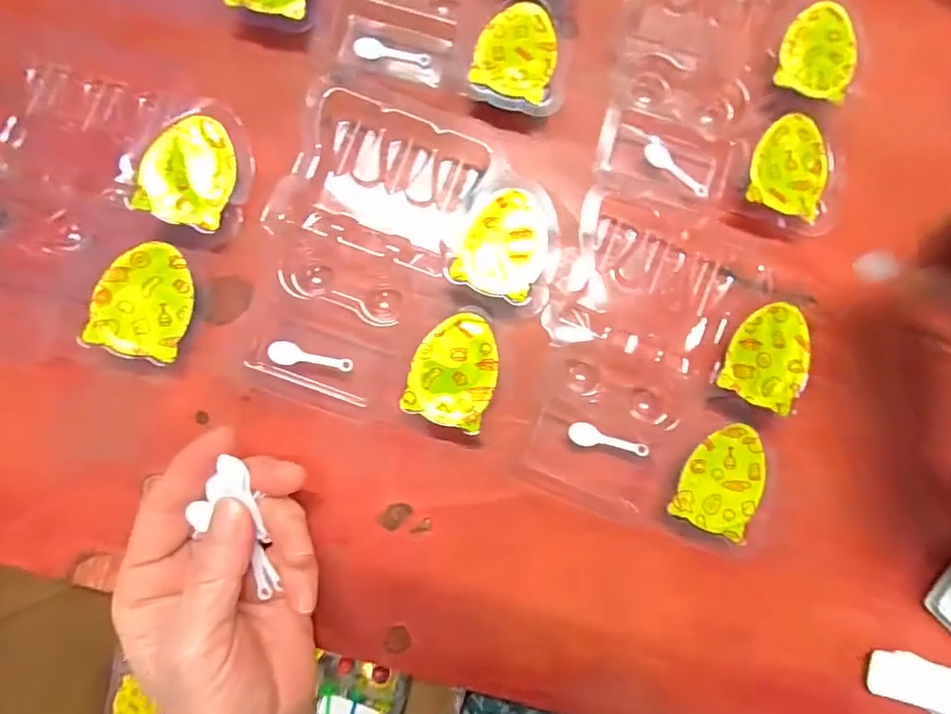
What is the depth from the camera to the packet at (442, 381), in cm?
24.5
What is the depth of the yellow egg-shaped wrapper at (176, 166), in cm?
24.0
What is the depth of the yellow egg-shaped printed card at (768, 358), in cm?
24.8
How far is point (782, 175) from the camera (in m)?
0.257
